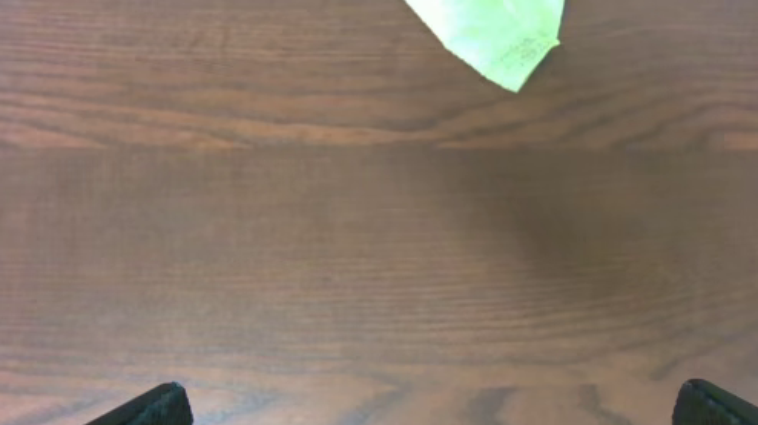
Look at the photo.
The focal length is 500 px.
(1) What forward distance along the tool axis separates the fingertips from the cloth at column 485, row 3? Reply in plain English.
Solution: The fingertips would come level with the cloth after a forward move of 37.5 cm.
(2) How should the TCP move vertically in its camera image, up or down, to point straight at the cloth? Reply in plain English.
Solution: To be aimed dead at the cloth, I should move in my camera view up.
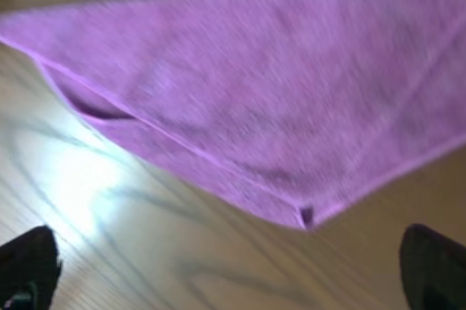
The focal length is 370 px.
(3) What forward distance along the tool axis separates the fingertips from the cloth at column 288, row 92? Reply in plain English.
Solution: The fingertips would come level with the cloth after a forward move of 19.1 cm.
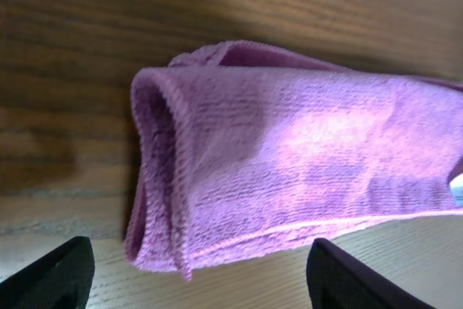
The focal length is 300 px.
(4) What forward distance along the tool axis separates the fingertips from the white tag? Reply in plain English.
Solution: The fingertips would come level with the white tag after a forward move of 11.9 cm.
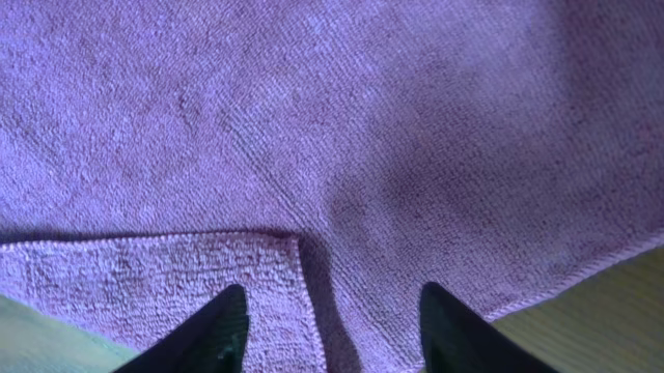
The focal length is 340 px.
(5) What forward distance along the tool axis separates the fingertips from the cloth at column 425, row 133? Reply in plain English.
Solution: The fingertips would come level with the cloth at column 425, row 133 after a forward move of 5.0 cm.
